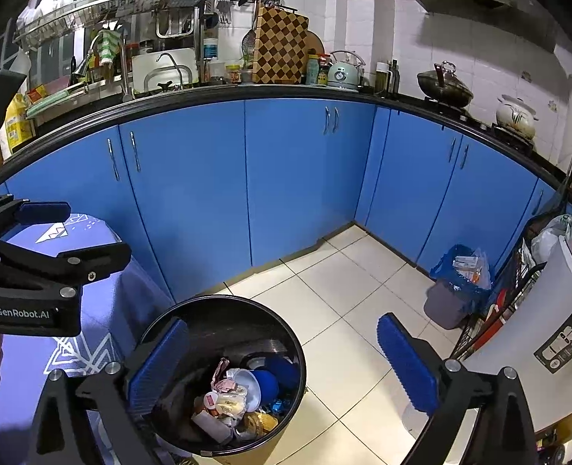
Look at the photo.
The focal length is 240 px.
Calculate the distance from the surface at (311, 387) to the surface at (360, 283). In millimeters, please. That's roughly 540 mm.
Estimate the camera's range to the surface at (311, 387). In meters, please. Somewhere near 0.643 m.
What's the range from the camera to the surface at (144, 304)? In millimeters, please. It's about 298 mm away.
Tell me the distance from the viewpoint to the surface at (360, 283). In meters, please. 1.035 m from the camera.
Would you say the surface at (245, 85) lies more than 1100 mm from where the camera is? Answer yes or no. No
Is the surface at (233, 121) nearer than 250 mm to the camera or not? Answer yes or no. No
